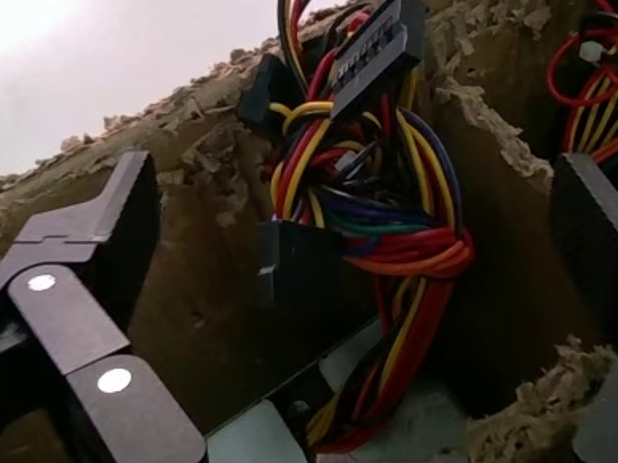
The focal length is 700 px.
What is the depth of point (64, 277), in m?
0.106
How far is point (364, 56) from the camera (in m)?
0.167
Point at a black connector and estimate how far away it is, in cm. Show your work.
Pixel: (380, 56)
Edges: (334, 100), (423, 11)
Apparent size = sqrt((423 - 334)^2 + (100 - 11)^2) = 126 px
Real size: about 3.0 cm
Distance = focal length * real size / apparent size = 700 * 3.0 / 126 = 16.7 cm
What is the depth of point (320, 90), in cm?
17.4
